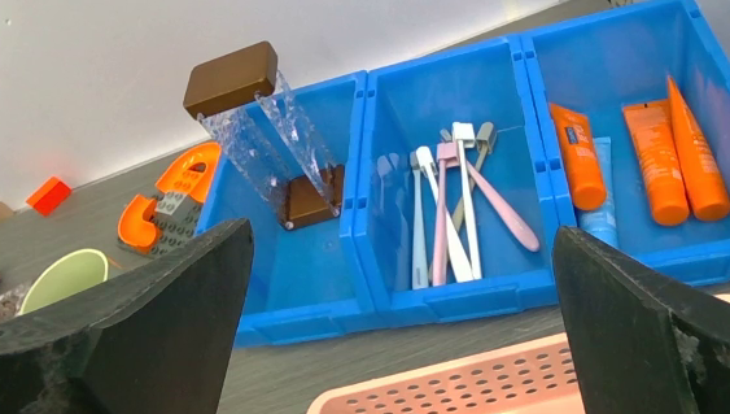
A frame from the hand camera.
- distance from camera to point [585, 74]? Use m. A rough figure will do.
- 0.53 m
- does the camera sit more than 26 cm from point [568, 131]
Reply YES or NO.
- YES
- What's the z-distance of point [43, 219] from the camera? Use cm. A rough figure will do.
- 82 cm
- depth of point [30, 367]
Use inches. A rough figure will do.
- 3 in
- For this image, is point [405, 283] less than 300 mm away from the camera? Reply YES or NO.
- NO
